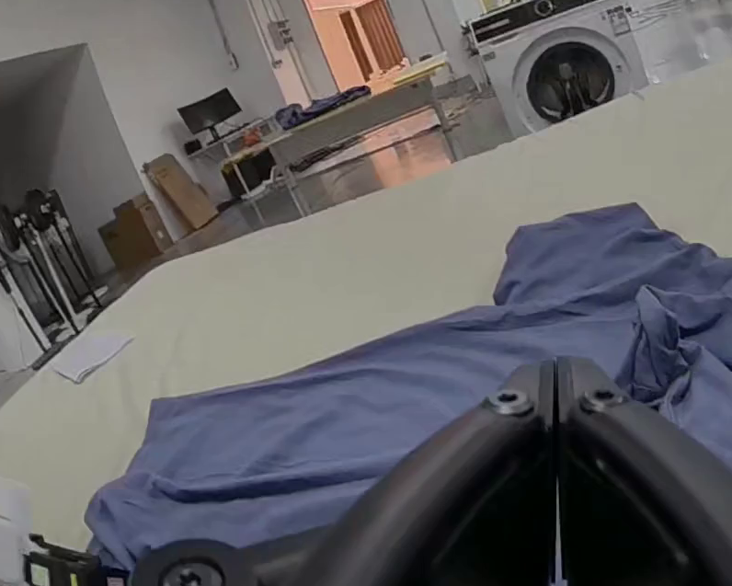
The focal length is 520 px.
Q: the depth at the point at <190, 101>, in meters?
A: 6.19 meters
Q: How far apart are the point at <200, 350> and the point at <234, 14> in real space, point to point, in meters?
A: 6.69 meters
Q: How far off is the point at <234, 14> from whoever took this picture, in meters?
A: 6.25 meters
